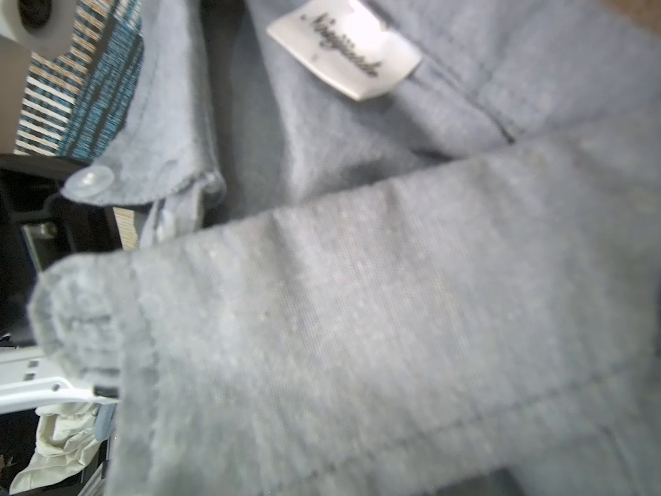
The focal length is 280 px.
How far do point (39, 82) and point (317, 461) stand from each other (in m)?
0.543

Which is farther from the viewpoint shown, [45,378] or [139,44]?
[139,44]

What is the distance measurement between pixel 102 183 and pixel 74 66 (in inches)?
16.89

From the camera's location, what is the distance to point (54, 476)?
20.86 inches

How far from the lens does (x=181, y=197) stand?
85mm

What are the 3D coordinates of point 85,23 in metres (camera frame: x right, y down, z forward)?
(-0.305, -0.262, 0.345)

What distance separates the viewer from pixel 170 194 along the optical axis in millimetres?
84

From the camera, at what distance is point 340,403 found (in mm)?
59

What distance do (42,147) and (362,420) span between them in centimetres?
57.5

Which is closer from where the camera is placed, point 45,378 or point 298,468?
point 298,468

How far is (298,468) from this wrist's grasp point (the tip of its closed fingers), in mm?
42

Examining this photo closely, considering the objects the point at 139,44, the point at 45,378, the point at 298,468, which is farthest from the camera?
the point at 139,44

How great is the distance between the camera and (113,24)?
1.164 feet

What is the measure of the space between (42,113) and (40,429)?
540 millimetres

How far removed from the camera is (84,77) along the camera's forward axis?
1.232 ft

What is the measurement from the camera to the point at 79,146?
42.3cm

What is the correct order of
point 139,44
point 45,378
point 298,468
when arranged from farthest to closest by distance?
1. point 139,44
2. point 45,378
3. point 298,468

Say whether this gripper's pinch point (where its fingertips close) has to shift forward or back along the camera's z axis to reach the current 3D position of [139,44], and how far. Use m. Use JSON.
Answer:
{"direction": "forward", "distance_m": 0.282}

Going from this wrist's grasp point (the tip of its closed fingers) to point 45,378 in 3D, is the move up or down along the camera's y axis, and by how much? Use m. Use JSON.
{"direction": "down", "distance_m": 0.057}

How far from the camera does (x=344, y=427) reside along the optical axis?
5.7 cm

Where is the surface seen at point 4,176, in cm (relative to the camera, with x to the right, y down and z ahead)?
(-11.0, -2.3, 9.4)

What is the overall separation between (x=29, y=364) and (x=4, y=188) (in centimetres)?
24.5

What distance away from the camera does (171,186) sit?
0.086 m

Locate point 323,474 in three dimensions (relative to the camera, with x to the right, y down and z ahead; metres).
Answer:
(-0.001, 0.041, 0.055)
